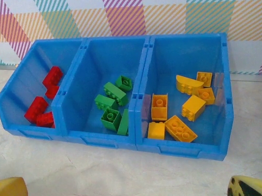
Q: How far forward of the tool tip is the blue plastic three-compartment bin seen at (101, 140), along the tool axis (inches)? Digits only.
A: 10.3
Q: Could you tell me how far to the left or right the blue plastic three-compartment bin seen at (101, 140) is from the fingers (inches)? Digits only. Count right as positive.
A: -1.9
